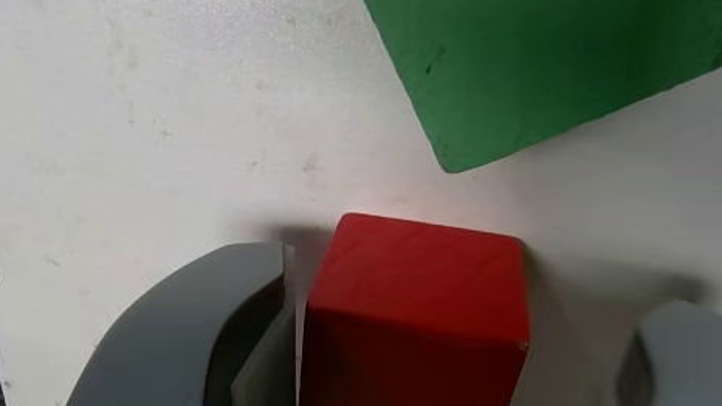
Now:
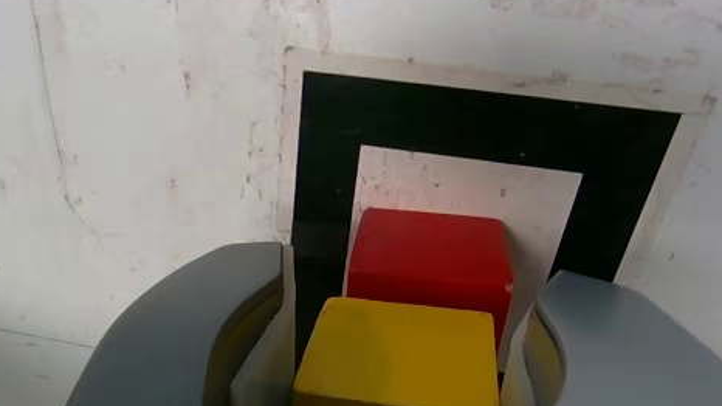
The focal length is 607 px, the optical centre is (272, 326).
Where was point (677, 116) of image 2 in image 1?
out of view
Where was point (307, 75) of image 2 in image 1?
out of view
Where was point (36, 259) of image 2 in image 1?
out of view
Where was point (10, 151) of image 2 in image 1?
out of view
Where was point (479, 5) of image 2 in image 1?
out of view
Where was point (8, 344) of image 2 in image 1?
out of view
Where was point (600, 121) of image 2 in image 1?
out of view
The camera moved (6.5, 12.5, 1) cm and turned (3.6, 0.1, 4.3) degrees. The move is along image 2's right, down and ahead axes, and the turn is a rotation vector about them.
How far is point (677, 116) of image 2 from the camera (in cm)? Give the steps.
In image 1: out of view, so can't triangulate
Estimated depth: about 15.1 cm
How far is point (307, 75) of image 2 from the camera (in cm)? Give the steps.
In image 1: out of view, so can't triangulate
Estimated depth: about 16.4 cm
